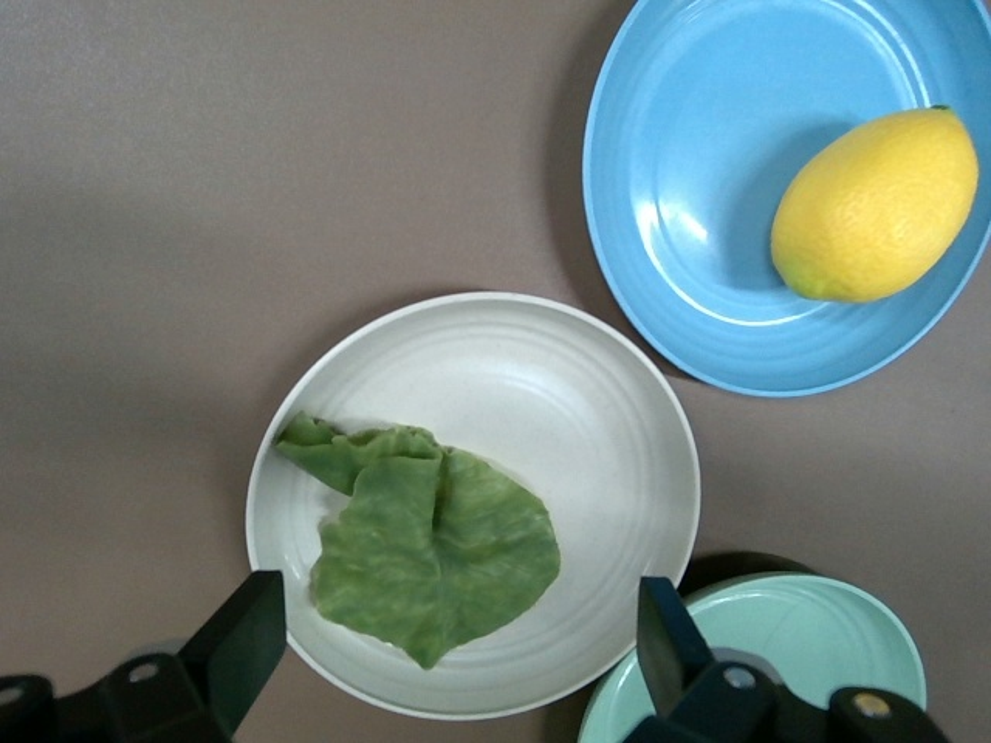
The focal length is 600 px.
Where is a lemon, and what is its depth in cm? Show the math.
Position in the image: (878, 205)
Edges: (834, 143), (922, 276)
Size in the image = √((922 - 834)² + (276 - 143)²) = 159 px
Actual size ≈ 6.3 cm
Depth = focal length × actual size / size in the image = 600 × 6.3 / 159 = 23.8 cm
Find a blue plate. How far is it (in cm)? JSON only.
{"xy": [717, 99], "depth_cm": 25.7}
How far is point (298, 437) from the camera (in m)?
0.241
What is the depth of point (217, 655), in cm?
11.6
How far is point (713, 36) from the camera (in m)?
0.251
